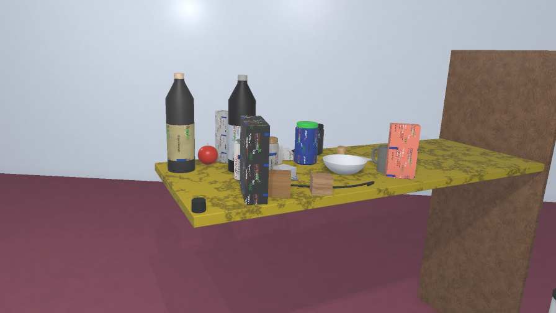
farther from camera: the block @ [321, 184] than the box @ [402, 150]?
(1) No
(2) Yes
1
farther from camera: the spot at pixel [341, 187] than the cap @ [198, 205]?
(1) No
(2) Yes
2
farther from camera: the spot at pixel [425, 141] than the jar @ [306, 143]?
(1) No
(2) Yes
2
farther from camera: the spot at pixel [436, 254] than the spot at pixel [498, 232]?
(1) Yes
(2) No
1
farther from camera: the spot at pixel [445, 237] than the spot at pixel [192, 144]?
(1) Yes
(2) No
1
